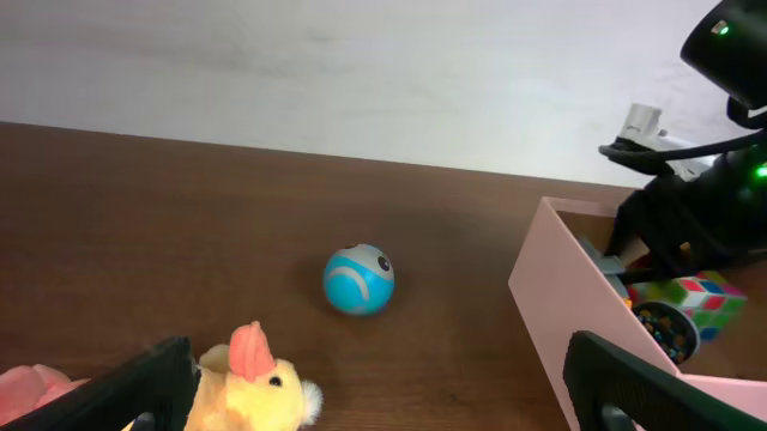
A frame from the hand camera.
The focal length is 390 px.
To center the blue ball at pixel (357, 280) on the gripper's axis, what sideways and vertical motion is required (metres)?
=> 0.021 metres left / 0.102 metres down
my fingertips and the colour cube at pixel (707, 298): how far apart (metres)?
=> 0.359 metres
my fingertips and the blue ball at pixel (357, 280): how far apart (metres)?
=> 0.203 metres
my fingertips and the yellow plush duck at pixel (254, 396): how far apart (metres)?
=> 0.145 metres
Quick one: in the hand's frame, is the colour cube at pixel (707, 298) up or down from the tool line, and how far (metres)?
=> 0.133 metres down
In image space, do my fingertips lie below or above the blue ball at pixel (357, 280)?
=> below
